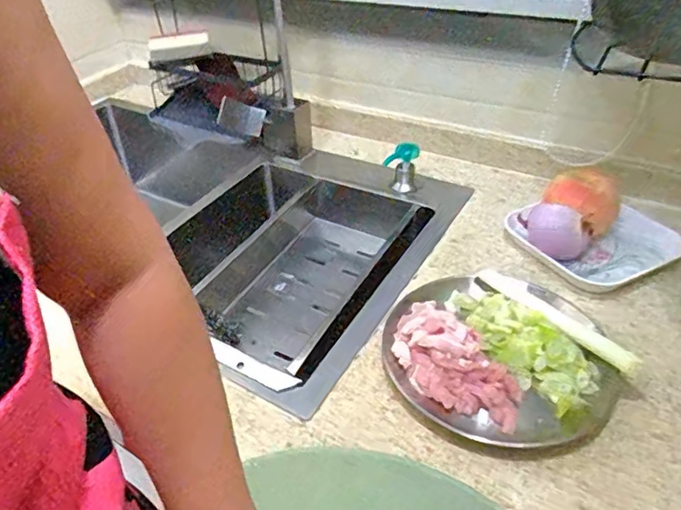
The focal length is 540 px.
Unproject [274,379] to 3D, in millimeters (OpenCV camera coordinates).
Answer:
(-63, 116, 508)

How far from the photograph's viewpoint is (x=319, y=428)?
473 mm

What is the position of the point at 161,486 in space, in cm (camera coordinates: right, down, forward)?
(-11.4, 14.6, 34.1)

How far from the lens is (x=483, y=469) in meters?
0.441

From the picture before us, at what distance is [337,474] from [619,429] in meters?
0.232

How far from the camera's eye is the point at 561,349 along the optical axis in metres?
0.501

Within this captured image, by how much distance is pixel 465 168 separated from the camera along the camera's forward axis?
0.800 meters

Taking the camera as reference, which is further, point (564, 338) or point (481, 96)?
point (481, 96)

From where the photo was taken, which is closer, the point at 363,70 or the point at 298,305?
the point at 298,305

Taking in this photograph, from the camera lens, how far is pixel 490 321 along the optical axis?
538mm

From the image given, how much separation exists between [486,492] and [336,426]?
12.5 centimetres

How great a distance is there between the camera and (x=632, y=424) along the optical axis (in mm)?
472

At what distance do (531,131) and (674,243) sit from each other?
220 mm

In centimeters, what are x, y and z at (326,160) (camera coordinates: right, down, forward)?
(-2.2, -14.6, 82.4)

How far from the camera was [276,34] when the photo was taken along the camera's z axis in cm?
85.9

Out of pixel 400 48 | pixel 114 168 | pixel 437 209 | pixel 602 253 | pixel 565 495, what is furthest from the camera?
pixel 400 48

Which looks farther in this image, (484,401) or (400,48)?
(400,48)

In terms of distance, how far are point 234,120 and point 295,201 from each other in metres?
0.159

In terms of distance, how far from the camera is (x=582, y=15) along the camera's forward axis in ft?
1.960

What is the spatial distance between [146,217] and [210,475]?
0.550 ft

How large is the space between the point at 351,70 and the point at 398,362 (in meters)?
0.532

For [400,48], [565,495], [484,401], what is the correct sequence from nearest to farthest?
[565,495] < [484,401] < [400,48]

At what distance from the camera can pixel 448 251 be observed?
65.0cm
